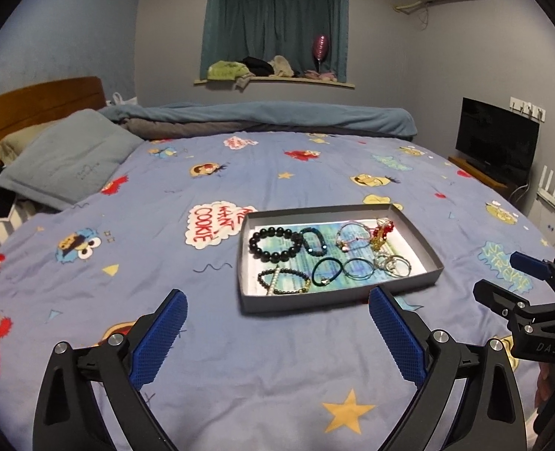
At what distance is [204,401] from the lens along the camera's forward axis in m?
0.165

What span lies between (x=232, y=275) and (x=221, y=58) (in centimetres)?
253.3

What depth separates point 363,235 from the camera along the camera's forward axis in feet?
1.300

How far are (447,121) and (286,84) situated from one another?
1573mm

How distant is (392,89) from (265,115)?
189.4 centimetres

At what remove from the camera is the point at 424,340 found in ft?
0.205

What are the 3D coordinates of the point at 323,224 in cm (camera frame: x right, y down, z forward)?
(8.8, -0.1, 42.7)

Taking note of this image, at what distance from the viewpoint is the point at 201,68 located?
5.752 ft

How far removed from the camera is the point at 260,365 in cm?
20.9

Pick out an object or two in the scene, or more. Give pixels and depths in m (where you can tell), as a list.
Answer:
- dark teal bead bracelet (313, 241)
- black bead bracelet (274, 244)
- television (496, 140)
- rolled blue blanket (263, 116): 1.082 m
- blue Sesame Street sheet (241, 382): 0.190 m
- dark hair tie (329, 271)

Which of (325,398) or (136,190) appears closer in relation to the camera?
(325,398)

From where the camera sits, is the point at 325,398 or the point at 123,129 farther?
the point at 123,129

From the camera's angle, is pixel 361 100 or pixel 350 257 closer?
pixel 350 257

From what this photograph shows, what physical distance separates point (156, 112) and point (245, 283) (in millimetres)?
1155

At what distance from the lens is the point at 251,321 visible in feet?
0.854

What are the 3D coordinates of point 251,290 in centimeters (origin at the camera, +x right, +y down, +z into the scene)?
(-3.6, 8.8, 30.1)

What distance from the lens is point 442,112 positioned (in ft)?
4.840

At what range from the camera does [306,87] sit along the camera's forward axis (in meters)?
2.005
